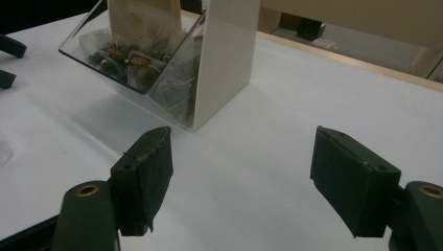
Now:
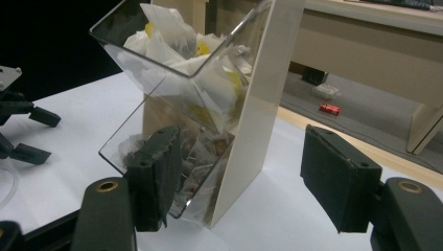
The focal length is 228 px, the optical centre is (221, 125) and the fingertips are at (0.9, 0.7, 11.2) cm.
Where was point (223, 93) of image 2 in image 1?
out of view
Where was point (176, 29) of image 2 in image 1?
out of view
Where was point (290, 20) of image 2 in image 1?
out of view
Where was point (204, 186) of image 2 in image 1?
[176, 76]
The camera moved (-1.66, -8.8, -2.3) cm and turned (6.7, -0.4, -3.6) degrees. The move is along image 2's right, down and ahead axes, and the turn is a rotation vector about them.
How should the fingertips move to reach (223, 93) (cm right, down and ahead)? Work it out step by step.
Match in image 1: out of view, so can't triangulate
Depth ≈ 18.9 cm
Right of the camera = (x − centre x) × depth / focal length = (223 − 221) × 18.9 / 228 = 0.2 cm
Down from the camera = (y − centre y) × depth / focal length = (93 − 125) × 18.9 / 228 = -2.7 cm
From the fingertips = (right, down, depth) − fingertips = (0.2, -2.7, 18.9) − (0.9, 0.7, 11.2) = (-0.7, -3.4, 7.7) cm
Would closing now pinch that exact spot? no
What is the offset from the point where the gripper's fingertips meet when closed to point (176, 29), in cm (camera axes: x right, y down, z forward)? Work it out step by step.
Match in image 1: out of view, so can't triangulate
Depth ≈ 18.1 cm
Right of the camera = (x − centre x) × depth / focal length = (176 − 221) × 18.1 / 228 = -3.6 cm
Down from the camera = (y − centre y) × depth / focal length = (29 − 125) × 18.1 / 228 = -7.6 cm
From the fingertips = (right, down, depth) − fingertips = (-3.6, -7.6, 18.1) − (0.9, 0.7, 11.2) = (-4.5, -8.3, 6.9) cm
Would closing now pinch that exact spot? no
